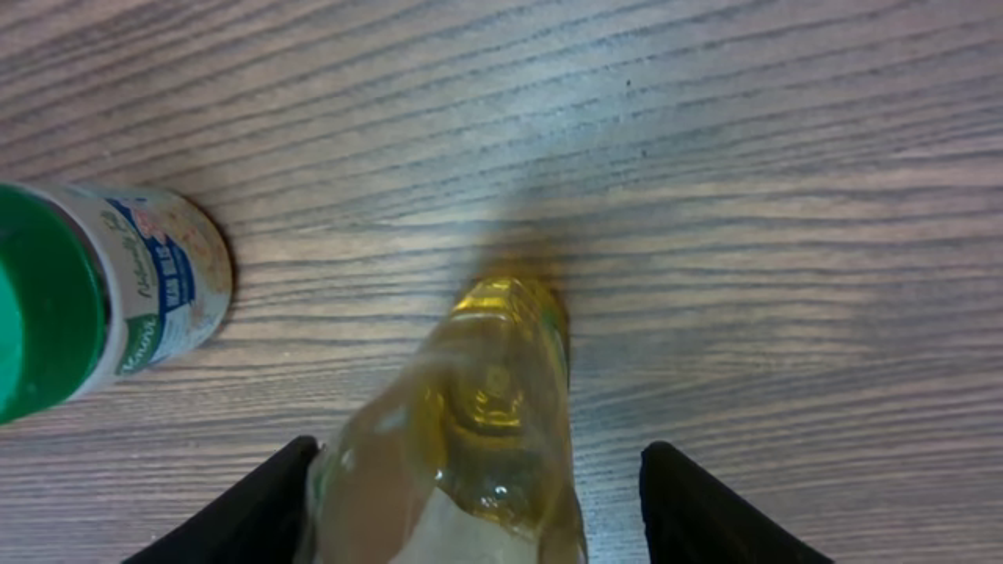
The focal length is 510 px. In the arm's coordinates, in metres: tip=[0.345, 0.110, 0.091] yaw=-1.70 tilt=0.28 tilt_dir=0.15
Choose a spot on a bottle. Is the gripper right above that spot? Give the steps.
Bottle: at (116, 281)
Where the gripper would land: (519, 332)
Error right in the picture ≈ -0.112 m
Error up in the picture ≈ 0.026 m
Picture right, in the arm's axes = (cos(yaw), sin(yaw)) = (cos(-1.70), sin(-1.70)) = (-0.129, -0.992)
Picture up, in the arm's axes = (-sin(yaw), cos(yaw)) = (0.992, -0.129)
Move = error right * picture right + error up * picture up = -0.112 * (-0.129, -0.992) + 0.026 * (0.992, -0.129) = (0.040, 0.108) m
Goal = tip + move = (0.345, 0.110) + (0.040, 0.108) = (0.385, 0.218) m
Length of the move = sqrt(0.040^2 + 0.108^2) = 0.115 m
Lined up (within 0.02 m)? 0.115 >= 0.02, so no
